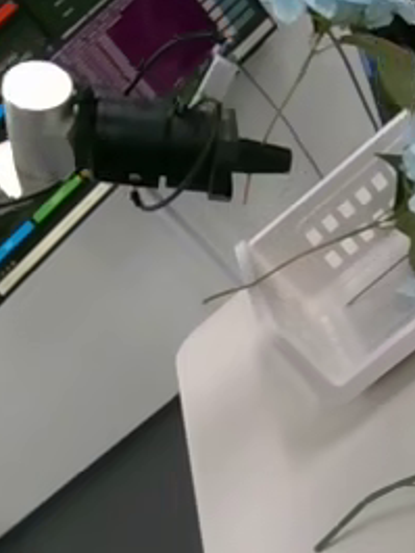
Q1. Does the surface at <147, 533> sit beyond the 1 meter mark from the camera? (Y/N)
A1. Y

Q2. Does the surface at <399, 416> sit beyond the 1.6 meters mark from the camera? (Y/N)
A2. N

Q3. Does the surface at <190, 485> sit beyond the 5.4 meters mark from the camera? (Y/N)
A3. N

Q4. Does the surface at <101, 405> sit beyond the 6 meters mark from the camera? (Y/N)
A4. N

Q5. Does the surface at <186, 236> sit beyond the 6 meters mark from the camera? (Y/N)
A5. N

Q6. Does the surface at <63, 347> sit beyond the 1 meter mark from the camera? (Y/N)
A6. Y

